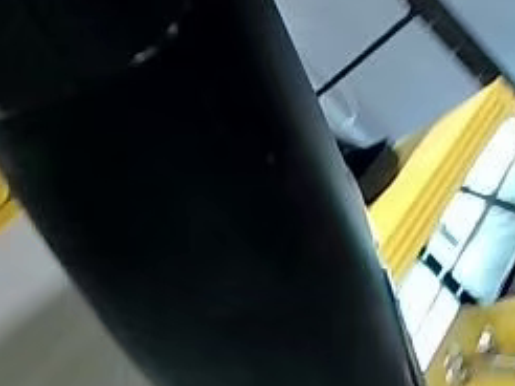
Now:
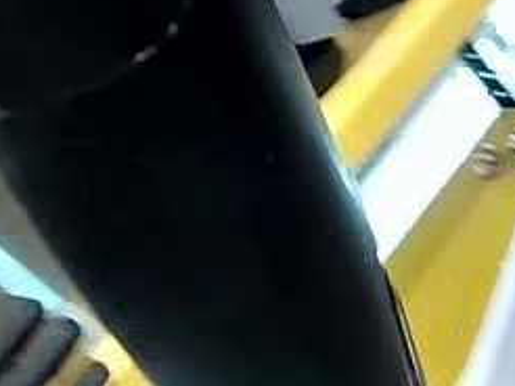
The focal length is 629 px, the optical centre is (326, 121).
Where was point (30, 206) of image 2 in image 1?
on the gripper
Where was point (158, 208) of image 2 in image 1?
on the gripper
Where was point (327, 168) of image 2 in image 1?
on the gripper
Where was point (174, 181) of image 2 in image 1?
on the gripper
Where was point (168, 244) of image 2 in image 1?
on the gripper
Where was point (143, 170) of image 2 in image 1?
on the gripper
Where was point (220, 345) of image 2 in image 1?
on the gripper
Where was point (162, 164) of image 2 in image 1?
on the gripper
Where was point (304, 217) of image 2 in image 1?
on the gripper
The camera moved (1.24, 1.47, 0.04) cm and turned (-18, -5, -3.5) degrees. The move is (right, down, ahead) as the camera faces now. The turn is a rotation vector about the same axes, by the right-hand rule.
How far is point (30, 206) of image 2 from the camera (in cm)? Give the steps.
Match in image 1: it moves with the camera, so can't triangulate
Estimated depth ≈ 6.7 cm
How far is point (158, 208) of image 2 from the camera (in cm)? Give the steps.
Match in image 1: it moves with the camera, so can't triangulate
Estimated depth ≈ 6.5 cm
